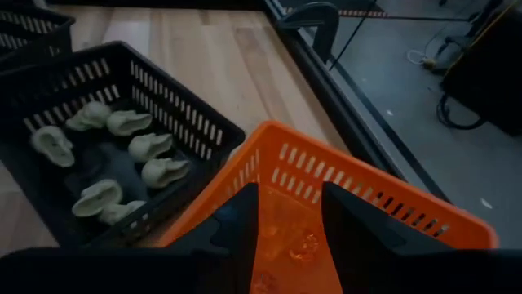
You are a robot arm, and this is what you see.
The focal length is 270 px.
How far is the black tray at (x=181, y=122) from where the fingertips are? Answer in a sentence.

The straight-line distance between the gripper tips and the black tray at (x=181, y=122) is 13.6 centimeters.

